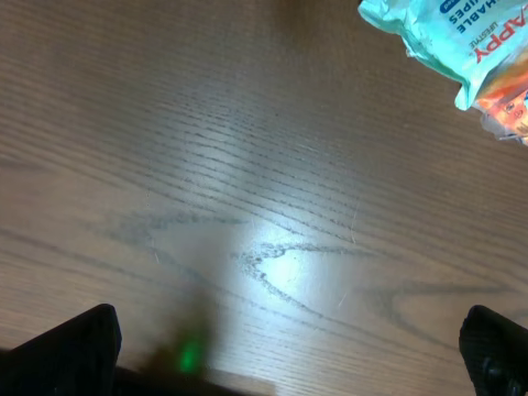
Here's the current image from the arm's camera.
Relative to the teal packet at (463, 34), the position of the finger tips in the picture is lower.
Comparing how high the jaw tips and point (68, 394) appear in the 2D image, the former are higher.
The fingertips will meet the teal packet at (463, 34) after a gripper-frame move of 8 cm right, 7 cm up and 12 cm forward.
